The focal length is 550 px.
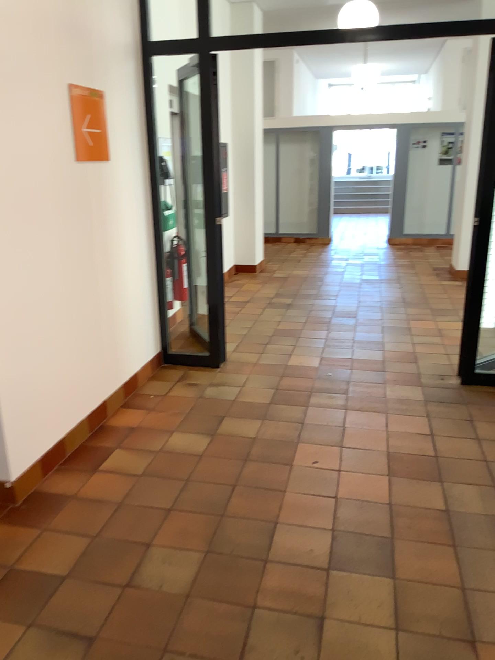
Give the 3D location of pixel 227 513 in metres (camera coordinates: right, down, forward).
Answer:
(-0.09, 0.89, 2.55)

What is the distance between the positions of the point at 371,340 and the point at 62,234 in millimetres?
2926

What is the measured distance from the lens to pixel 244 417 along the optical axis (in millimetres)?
3525

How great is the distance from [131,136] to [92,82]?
58cm

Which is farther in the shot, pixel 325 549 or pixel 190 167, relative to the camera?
pixel 190 167

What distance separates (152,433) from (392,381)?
5.93 ft

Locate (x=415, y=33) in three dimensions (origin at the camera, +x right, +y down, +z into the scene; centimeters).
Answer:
(105, -180, 341)

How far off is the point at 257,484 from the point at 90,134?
220 cm

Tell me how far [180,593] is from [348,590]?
635 millimetres

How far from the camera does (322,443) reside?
3.18 meters

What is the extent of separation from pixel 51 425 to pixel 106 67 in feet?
7.16

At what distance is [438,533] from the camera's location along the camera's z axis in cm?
237

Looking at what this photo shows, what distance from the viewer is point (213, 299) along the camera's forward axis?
426cm

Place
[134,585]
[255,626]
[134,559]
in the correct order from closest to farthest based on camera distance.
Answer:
1. [255,626]
2. [134,585]
3. [134,559]

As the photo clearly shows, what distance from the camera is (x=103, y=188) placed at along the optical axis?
3.43 m

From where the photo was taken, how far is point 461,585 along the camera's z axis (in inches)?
82.0

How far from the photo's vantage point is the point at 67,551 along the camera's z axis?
2.31m

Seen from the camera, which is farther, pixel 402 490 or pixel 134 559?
pixel 402 490

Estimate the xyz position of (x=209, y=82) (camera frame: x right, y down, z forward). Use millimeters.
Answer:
(-265, -1693, 3855)

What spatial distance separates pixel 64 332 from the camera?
3064 mm

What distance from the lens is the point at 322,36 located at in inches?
139

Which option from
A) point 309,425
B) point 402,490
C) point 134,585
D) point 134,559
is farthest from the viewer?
point 309,425

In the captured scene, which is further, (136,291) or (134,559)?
(136,291)
